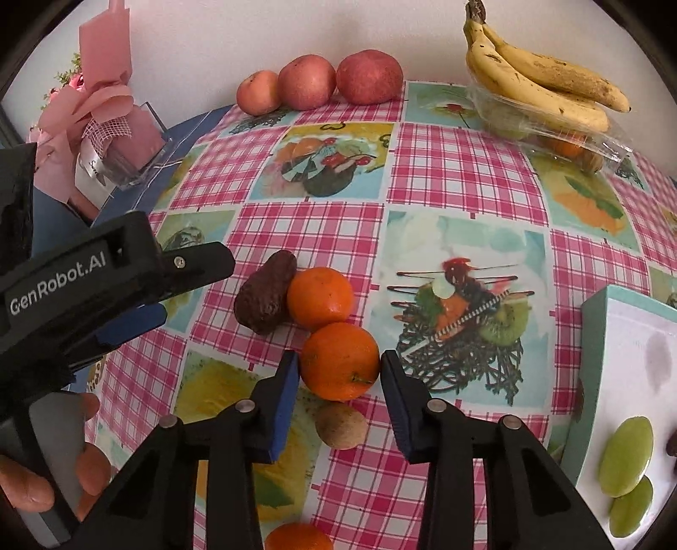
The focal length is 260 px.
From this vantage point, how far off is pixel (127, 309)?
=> 5.6cm.
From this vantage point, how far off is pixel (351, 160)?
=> 19.6cm.
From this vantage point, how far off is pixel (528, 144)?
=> 16.8cm.
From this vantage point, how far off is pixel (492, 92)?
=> 13.4cm.
